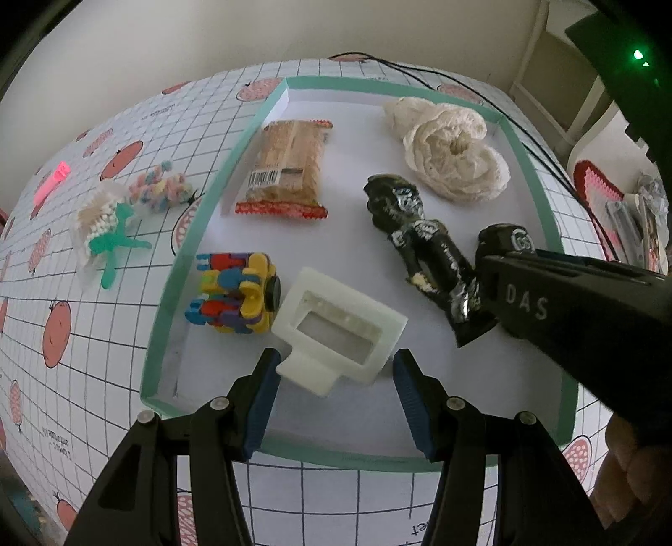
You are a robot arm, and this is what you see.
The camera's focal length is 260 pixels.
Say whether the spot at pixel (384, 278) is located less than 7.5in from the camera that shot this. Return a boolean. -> True
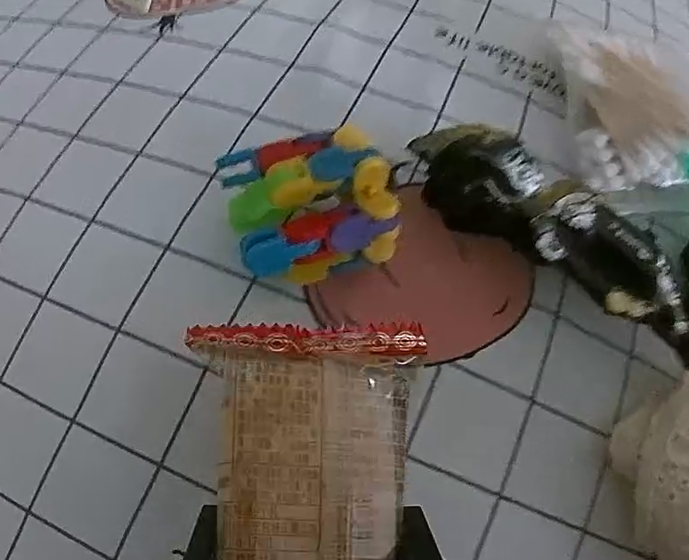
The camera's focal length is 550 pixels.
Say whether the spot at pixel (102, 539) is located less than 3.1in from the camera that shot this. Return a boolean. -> False
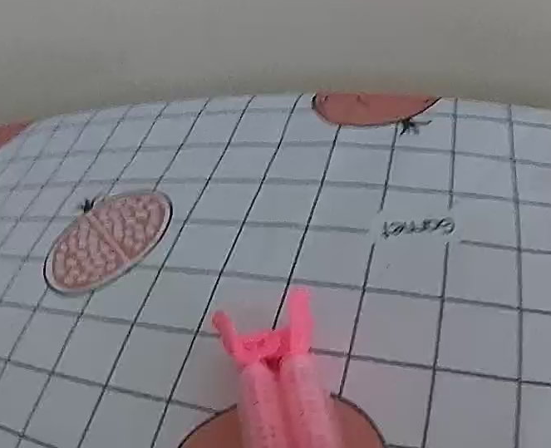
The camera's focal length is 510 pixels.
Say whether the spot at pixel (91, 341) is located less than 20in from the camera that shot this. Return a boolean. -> True
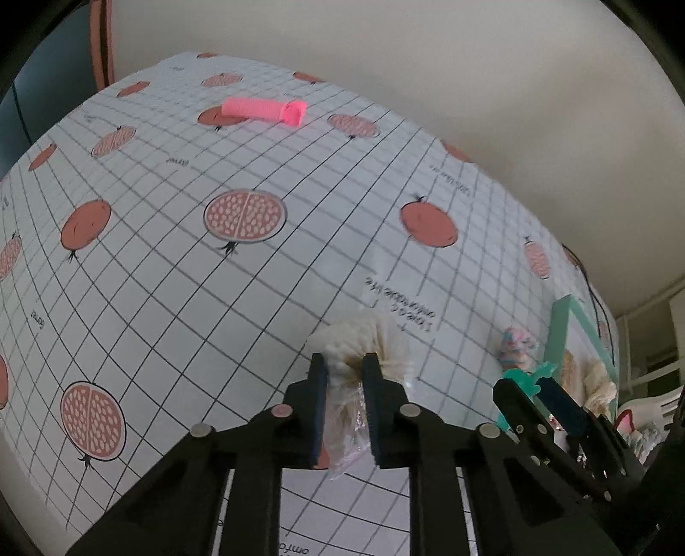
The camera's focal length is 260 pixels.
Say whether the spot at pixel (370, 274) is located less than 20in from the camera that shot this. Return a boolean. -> True
